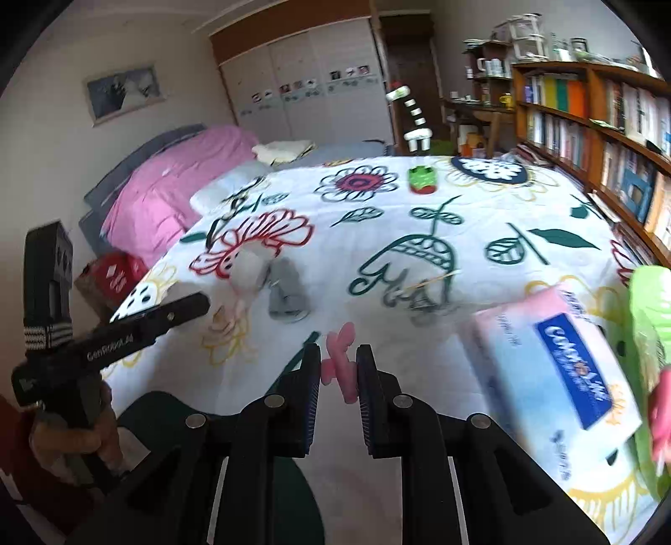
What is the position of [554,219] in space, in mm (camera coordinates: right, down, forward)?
(294, -87, 248)

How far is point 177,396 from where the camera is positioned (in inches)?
7.55

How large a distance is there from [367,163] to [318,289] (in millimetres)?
351

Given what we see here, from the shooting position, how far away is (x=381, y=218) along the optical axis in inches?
12.59

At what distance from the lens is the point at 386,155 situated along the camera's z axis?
5.984ft

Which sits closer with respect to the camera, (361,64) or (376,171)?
(376,171)

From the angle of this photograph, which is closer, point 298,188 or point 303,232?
point 303,232

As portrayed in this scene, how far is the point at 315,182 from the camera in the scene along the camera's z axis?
467 mm

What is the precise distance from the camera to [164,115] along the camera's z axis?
1.942m

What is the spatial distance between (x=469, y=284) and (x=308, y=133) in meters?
3.744

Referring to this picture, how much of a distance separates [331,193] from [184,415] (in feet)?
1.225

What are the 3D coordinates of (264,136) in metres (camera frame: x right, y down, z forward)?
(-1.083, -2.228, 3.348)

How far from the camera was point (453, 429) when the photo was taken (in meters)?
0.066

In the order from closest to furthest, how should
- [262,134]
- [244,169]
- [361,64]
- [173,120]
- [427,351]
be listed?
[427,351] < [244,169] < [173,120] < [361,64] < [262,134]

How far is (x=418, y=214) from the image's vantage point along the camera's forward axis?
0.311m

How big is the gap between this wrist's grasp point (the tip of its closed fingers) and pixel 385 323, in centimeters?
8.7

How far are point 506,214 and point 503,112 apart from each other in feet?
5.142

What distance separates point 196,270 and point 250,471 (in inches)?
13.93

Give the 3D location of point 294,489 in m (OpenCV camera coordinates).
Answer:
(-0.027, 0.132, 0.125)

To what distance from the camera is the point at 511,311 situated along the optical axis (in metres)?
0.129

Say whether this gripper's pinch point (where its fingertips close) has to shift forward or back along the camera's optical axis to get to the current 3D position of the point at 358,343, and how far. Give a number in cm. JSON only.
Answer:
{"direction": "forward", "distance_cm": 7.0}

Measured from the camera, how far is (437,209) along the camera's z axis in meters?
0.311

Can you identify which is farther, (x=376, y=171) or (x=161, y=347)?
(x=376, y=171)

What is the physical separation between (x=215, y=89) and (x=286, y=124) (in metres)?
1.249

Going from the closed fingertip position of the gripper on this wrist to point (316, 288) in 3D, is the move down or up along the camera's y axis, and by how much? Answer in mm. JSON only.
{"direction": "up", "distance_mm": 32}

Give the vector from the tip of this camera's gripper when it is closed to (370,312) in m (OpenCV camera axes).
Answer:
(0.028, -0.012, 0.089)

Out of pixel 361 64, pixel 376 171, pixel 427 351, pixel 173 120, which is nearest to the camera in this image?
pixel 427 351
